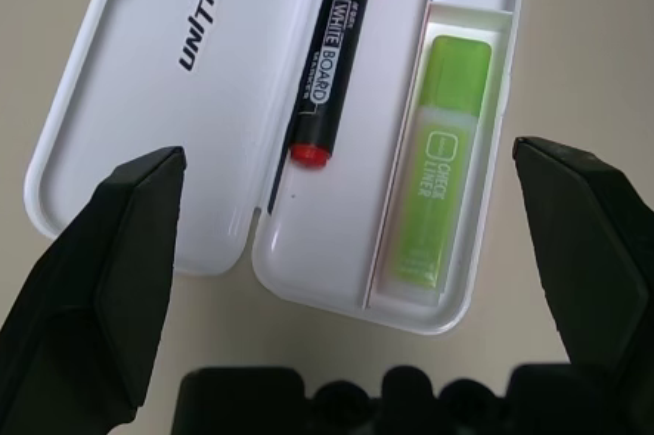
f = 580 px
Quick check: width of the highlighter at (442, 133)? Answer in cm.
About 2.5 centimetres.
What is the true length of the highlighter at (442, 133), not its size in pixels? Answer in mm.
I'd put the highlighter at (442, 133) at 111 millimetres.
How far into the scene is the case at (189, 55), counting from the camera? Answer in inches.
Approximately 8.7 inches.
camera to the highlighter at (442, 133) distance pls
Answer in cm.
Estimated at 23.5 centimetres.
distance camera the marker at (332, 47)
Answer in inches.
9.8 inches.
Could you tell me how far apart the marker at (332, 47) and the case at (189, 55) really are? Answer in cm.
That's roughly 6.3 centimetres.
